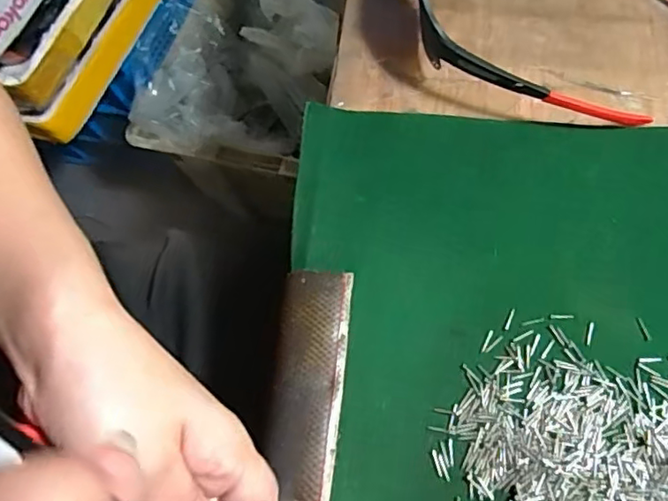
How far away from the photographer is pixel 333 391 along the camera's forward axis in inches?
11.35

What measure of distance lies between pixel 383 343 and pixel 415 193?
3.41 inches

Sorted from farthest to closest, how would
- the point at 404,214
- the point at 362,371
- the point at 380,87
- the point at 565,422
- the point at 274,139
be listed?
the point at 274,139 → the point at 380,87 → the point at 404,214 → the point at 362,371 → the point at 565,422

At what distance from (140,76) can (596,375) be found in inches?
33.62

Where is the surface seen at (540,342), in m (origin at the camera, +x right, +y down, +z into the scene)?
(0.105, 0.047, 0.282)

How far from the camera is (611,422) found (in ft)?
0.860

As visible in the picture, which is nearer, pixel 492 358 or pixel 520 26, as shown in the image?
pixel 492 358

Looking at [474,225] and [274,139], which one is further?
[274,139]

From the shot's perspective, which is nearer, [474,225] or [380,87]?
[474,225]

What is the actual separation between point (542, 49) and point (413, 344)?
0.693 feet

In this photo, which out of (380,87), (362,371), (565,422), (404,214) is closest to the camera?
(565,422)

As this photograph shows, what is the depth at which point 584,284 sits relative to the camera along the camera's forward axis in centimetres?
29.1

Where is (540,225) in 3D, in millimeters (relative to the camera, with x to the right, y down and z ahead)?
(116, -14, 306)

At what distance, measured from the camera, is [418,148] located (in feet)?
1.095

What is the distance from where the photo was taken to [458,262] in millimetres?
305

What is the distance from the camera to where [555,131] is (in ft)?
1.068

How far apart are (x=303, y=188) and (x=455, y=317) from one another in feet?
0.373

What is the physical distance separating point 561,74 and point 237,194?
772mm

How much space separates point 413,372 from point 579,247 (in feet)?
0.372

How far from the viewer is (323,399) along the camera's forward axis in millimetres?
287

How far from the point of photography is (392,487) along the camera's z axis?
0.270 meters

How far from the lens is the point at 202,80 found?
0.934 meters

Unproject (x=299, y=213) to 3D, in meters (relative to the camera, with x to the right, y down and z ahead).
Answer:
(-0.018, -0.022, 0.329)
